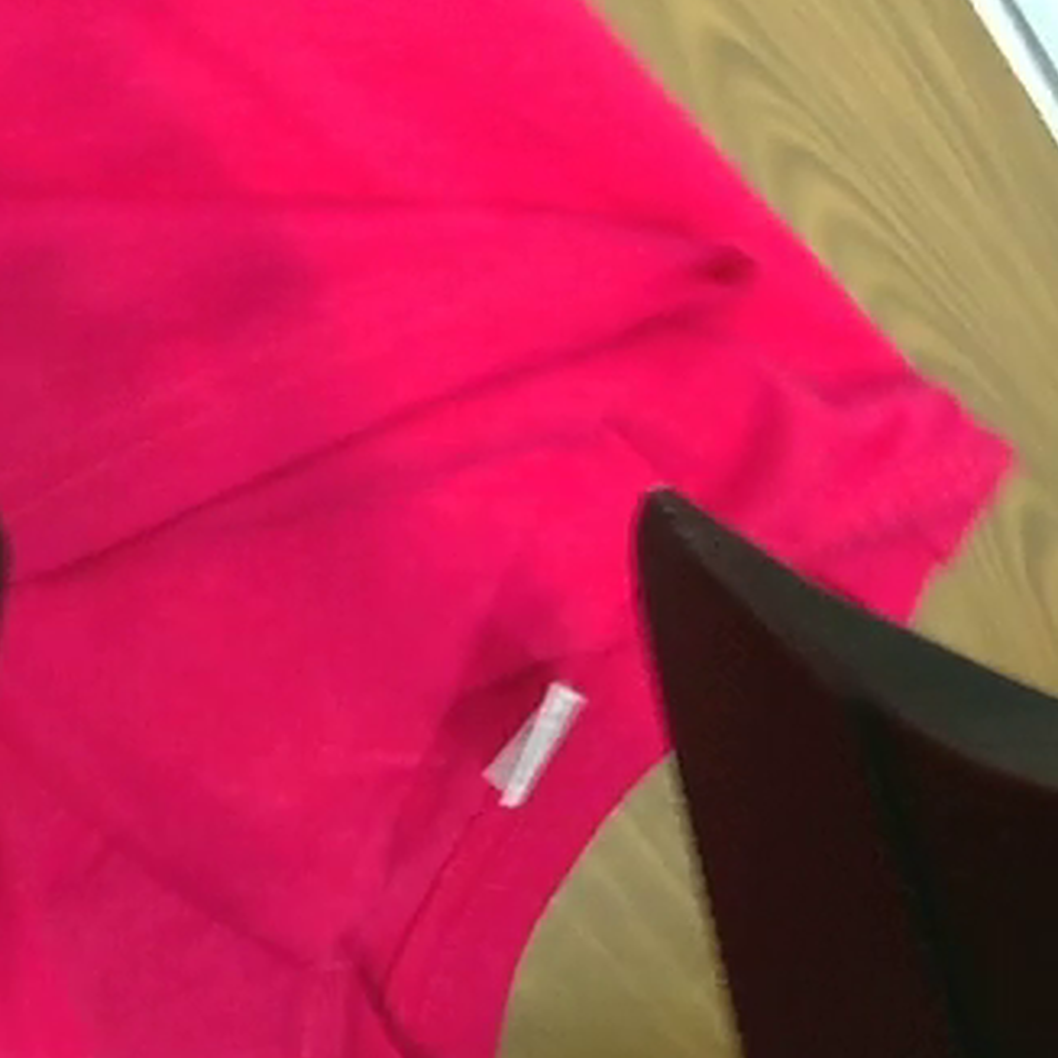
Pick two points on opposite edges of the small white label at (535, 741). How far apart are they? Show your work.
True span ≈ 2.9 cm
Edge pixels: (496, 801), (571, 688)
Span in pixels = √((571 − 496)² + (801 − 688)²) = 136 px
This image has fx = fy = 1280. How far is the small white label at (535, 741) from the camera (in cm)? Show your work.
Depth = focal length × true span ÷ span in pixels = 1280 × 2.9 ÷ 136 = 27.3 cm
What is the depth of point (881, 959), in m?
0.079
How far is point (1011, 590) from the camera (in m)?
0.302
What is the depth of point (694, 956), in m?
0.284
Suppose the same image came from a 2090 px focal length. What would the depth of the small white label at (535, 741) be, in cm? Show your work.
Depth = focal length × true span ÷ span in pixels = 2090 × 2.9 ÷ 136 = 44.6 cm
